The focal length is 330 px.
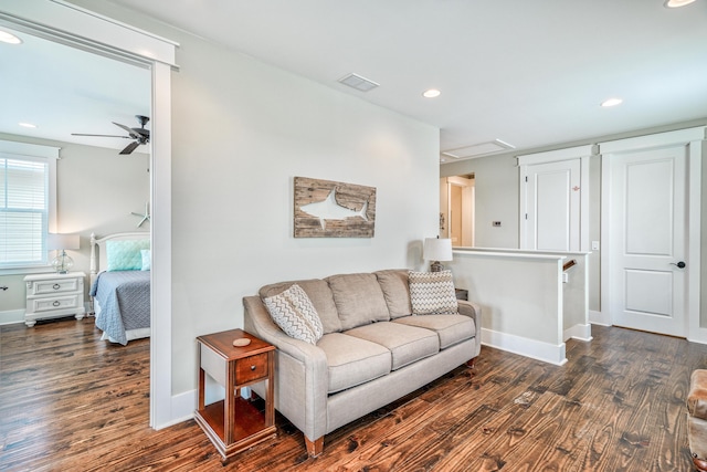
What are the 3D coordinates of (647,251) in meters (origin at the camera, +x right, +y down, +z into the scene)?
(3.88, 0.20, 4.34)

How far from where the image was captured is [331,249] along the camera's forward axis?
3.16 meters

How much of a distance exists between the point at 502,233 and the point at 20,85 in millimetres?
6418

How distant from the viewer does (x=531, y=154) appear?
17.2 ft

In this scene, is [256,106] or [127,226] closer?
[256,106]

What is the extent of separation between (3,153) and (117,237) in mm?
1750

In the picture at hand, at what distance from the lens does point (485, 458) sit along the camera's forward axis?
6.21ft

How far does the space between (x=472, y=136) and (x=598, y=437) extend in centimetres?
372

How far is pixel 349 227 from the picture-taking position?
325 cm

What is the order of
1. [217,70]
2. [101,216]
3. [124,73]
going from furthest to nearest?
[101,216] → [124,73] → [217,70]

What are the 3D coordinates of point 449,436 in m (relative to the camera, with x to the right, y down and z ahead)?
(0.61, 1.27, 2.10)

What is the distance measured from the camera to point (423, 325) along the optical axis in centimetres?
283

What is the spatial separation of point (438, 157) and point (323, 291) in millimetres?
2567

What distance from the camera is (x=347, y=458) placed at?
1.87m

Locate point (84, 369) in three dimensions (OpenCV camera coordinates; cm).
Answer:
(-251, 124, 307)

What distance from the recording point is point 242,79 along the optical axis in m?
2.54

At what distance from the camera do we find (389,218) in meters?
3.72

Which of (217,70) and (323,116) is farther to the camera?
(323,116)

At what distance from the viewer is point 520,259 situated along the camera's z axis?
3.51 meters

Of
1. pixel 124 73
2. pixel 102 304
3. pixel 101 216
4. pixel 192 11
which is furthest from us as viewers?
pixel 101 216

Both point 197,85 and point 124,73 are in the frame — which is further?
point 124,73

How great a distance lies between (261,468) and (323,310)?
3.69 feet

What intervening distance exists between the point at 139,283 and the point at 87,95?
2105 mm
